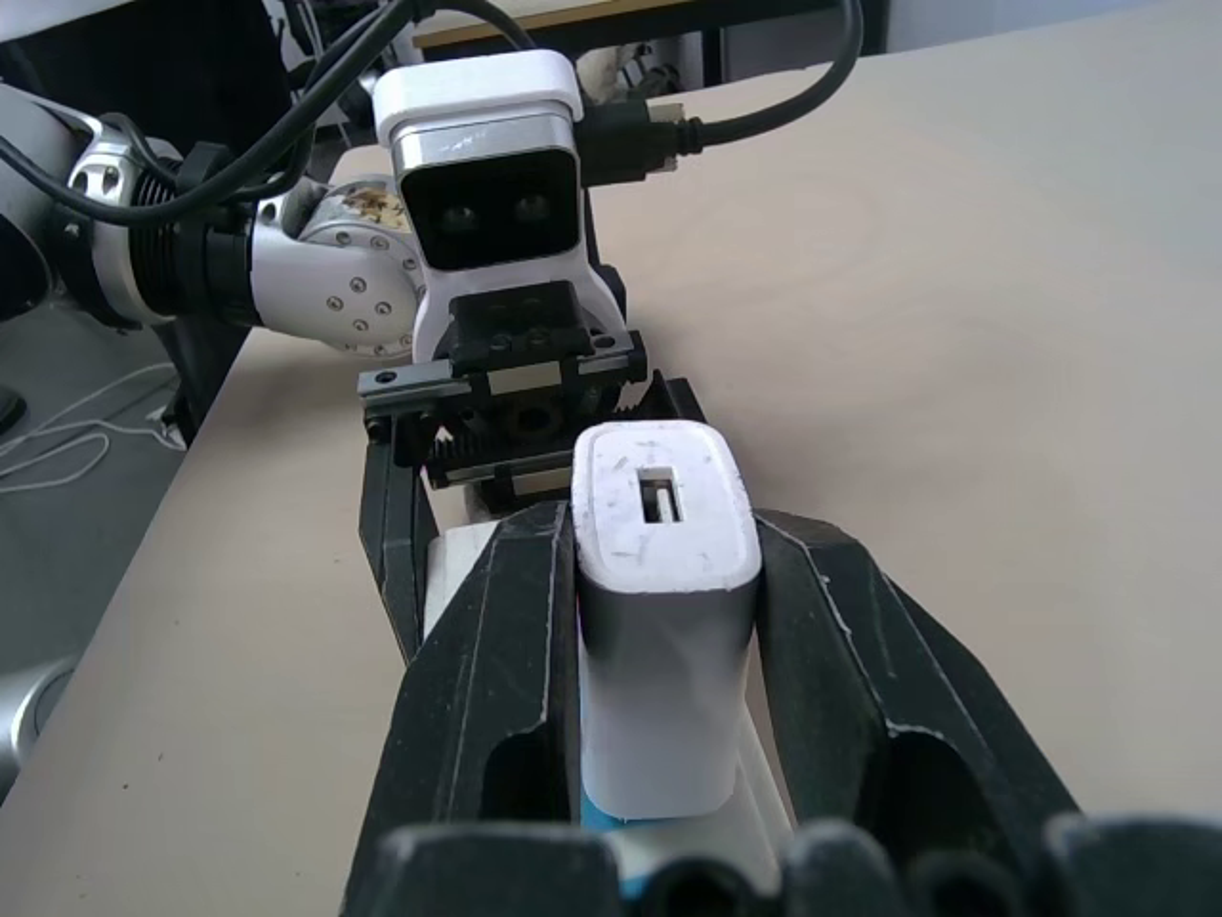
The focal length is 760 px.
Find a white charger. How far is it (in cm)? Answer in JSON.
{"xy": [659, 572], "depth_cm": 8.8}
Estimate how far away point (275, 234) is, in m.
0.272
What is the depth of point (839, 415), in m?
0.260
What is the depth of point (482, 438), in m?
0.207
